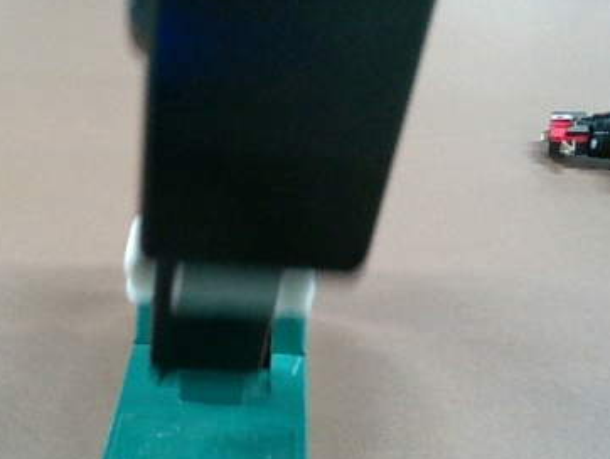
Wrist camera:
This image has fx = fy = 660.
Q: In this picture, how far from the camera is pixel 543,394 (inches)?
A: 7.9 inches
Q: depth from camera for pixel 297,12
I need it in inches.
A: 3.7 inches
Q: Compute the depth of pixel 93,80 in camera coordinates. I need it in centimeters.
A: 38.9 centimeters
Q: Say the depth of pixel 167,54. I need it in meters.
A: 0.094 meters
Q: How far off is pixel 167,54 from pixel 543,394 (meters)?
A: 0.158 meters
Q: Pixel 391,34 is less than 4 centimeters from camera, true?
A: no
